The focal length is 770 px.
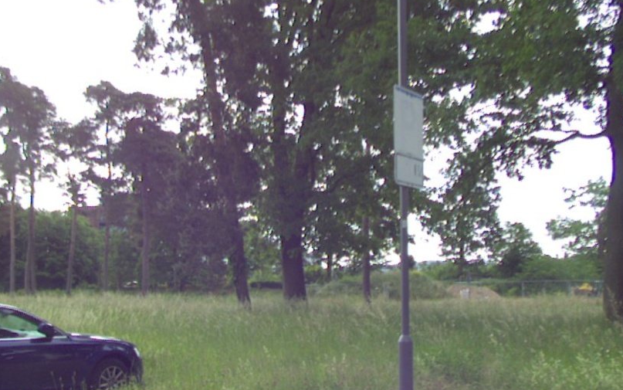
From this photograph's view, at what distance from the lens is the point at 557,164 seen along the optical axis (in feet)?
79.7

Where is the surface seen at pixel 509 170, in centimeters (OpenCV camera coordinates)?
(611, -71, 2530)

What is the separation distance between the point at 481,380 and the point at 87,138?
68.0 m

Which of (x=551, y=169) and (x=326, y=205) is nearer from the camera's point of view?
(x=551, y=169)

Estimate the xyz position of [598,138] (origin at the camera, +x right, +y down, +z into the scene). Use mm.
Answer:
(7476, -1369, 21628)

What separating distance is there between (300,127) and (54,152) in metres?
35.8

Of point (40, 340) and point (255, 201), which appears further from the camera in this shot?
point (255, 201)

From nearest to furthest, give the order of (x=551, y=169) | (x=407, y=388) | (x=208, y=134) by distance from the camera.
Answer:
(x=407, y=388), (x=551, y=169), (x=208, y=134)

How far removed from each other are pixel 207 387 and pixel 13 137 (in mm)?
58153

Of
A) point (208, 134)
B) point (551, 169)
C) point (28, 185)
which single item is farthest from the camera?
point (28, 185)

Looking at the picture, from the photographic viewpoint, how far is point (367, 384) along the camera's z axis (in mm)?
7103

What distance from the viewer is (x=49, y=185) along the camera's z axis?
228ft

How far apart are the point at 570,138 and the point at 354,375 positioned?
1596 centimetres

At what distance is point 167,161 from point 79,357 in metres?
56.1

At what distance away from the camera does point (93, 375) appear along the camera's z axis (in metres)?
9.24

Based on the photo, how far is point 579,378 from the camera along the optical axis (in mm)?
6946

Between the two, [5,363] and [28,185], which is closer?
[5,363]

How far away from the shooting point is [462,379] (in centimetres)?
728

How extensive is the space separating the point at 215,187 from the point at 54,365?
837 inches

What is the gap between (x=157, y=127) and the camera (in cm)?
6912

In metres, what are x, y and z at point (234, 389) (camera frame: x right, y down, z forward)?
(-0.84, 2.04, 8.13)

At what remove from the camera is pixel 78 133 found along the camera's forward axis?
70486 mm

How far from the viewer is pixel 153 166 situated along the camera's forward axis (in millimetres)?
67819
